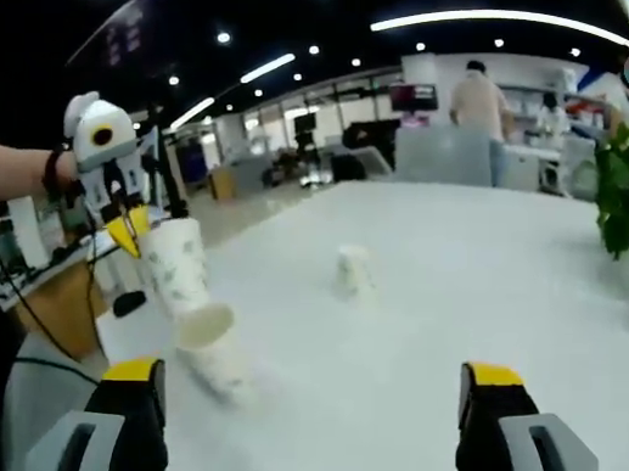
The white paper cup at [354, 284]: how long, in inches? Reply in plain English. A ruler laid along the white paper cup at [354, 284] would read about 3.3in.
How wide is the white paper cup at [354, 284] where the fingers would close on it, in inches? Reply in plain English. Edge to edge, the white paper cup at [354, 284] spans 2.1in.
